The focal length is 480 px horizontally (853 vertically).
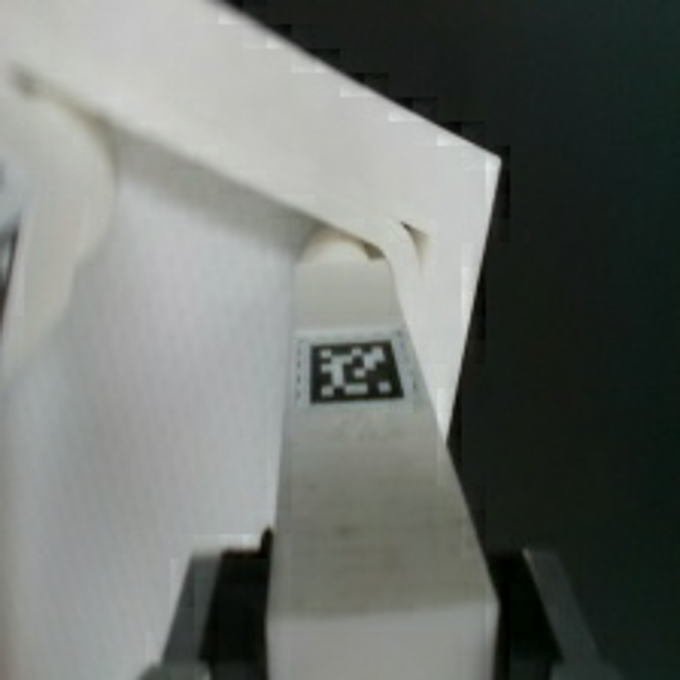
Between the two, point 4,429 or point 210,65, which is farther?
point 4,429

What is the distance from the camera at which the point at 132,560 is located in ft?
0.68

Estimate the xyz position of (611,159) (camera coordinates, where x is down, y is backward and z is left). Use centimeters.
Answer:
(-4.1, -20.1, -11.1)

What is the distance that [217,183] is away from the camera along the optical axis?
0.608ft

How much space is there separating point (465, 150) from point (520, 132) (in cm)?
4.3

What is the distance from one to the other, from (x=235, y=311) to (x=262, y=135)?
5.1 centimetres

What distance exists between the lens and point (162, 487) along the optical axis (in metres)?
0.20

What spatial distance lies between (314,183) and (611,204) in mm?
130

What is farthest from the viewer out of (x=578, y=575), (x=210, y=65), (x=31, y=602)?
(x=578, y=575)

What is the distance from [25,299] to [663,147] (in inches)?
9.20

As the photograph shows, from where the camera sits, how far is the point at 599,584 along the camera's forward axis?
9.24 inches

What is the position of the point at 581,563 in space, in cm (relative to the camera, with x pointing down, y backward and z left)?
(6.2, -23.2, -11.4)

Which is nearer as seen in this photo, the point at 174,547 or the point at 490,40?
the point at 490,40

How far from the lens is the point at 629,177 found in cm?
20.3

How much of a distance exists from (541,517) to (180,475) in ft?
0.54

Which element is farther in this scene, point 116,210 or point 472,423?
point 472,423

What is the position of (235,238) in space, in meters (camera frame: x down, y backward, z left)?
(-0.021, -0.190, 0.043)

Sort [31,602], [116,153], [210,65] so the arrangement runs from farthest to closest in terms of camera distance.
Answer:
1. [31,602]
2. [116,153]
3. [210,65]

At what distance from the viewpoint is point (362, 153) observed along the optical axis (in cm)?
16.2

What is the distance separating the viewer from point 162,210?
0.607ft

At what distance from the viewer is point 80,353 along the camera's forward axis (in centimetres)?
19.1

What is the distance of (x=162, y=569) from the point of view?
0.690 ft
